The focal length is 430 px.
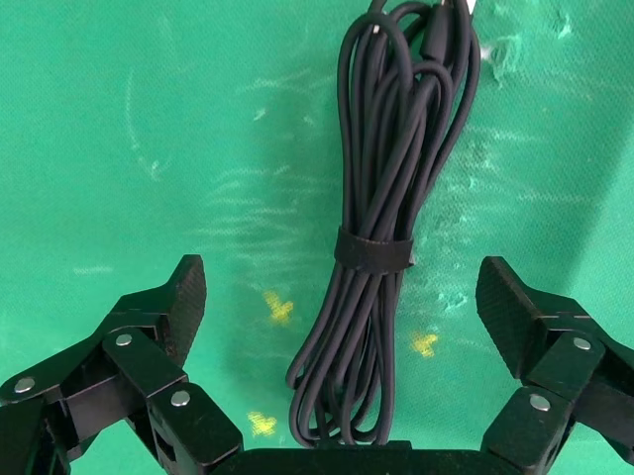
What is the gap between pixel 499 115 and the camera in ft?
0.52

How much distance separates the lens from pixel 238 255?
0.18 meters

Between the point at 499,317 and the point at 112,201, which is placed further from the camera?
the point at 112,201

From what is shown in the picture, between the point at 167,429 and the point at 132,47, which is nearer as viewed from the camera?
the point at 167,429

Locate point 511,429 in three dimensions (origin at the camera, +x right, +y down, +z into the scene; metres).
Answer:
(0.035, 0.034, 0.076)

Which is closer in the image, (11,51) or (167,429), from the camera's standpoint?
(167,429)

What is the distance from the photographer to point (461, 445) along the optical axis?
0.637ft

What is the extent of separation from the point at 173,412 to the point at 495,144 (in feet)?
0.46

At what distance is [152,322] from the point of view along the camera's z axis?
0.11 meters

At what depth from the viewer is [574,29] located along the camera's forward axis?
147 millimetres

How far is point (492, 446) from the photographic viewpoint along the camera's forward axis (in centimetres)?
7.3

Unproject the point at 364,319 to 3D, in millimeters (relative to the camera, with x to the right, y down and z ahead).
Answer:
(17, 30, 160)

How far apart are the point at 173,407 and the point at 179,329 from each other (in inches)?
1.84

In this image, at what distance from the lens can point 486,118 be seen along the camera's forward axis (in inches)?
6.20

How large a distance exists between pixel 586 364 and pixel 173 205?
151 millimetres

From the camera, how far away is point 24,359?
0.20 metres

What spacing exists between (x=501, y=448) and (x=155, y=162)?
0.508 feet

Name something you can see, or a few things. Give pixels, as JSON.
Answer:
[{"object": "data cable", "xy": [393, 148]}]
